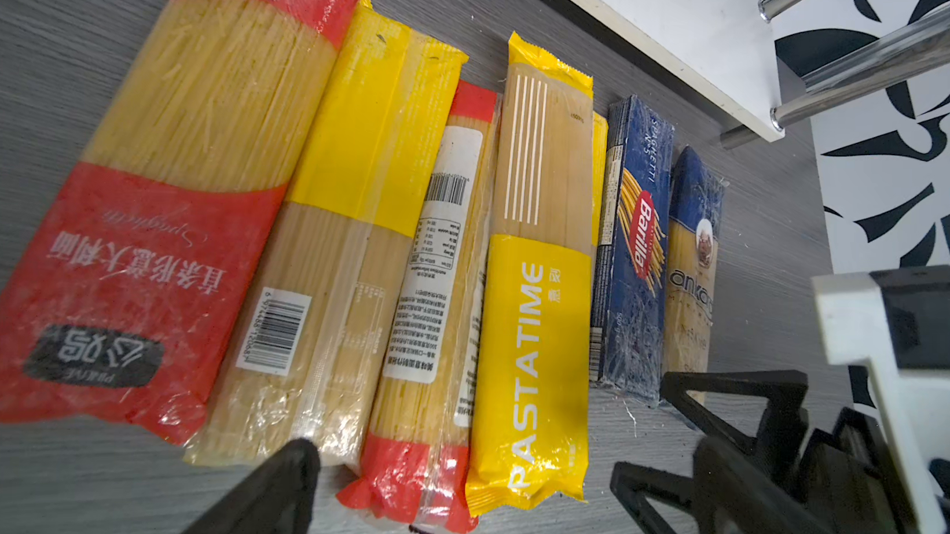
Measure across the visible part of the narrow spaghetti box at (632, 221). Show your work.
Physical span ~ 26.1 cm
Edge pixels: (623, 390), (639, 99)
Span in the image = sqrt((639 - 623)**2 + (390 - 99)**2) = 291 px
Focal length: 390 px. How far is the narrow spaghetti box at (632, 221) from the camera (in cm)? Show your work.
Distance from the camera = focal length * physical span / span in the image = 390 * 26.1 / 291 = 35.0 cm
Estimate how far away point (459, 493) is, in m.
0.22
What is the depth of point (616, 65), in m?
0.44
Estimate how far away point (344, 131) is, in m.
0.23
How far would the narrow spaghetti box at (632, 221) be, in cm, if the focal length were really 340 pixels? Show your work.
Distance from the camera = focal length * physical span / span in the image = 340 * 26.1 / 291 = 30.5 cm
